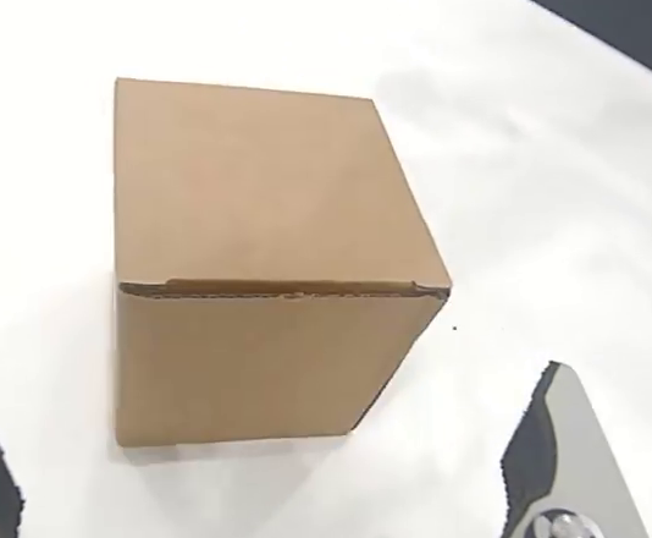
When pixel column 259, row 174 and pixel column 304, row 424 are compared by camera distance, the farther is pixel column 304, row 424.
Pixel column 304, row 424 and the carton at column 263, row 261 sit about 3.0 inches from each other.
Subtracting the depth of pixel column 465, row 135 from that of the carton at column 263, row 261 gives -8.8 inches.
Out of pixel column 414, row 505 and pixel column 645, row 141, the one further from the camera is pixel column 645, row 141.
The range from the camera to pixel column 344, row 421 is 7.8 inches.
